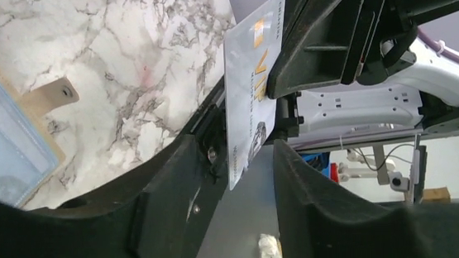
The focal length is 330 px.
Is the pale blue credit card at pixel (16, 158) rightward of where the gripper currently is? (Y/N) N
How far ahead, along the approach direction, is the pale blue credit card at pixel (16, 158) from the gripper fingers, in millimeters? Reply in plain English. 41 millimeters more.
